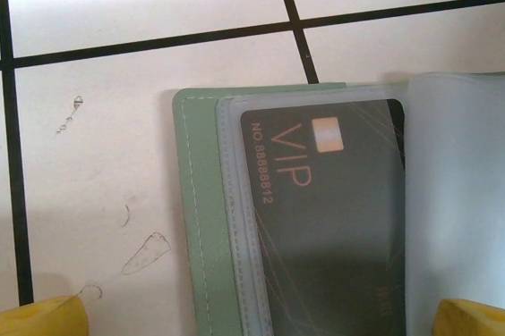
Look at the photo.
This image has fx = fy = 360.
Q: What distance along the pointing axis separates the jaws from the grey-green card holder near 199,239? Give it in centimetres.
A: Around 1.4 cm forward.
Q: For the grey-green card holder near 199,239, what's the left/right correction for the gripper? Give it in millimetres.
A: Roughly 17 mm to the left.
